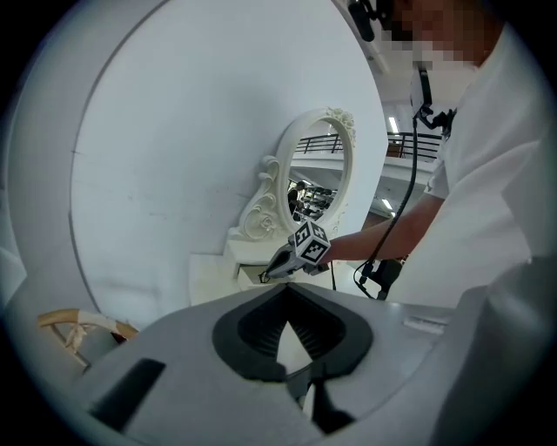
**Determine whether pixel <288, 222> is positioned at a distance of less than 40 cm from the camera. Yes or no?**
no

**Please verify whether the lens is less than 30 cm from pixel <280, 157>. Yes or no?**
no

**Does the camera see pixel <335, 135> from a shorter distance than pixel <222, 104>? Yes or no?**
no

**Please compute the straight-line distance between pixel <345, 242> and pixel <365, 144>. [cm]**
97.5

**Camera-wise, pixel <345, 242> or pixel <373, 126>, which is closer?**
pixel <345, 242>

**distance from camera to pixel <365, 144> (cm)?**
83.1

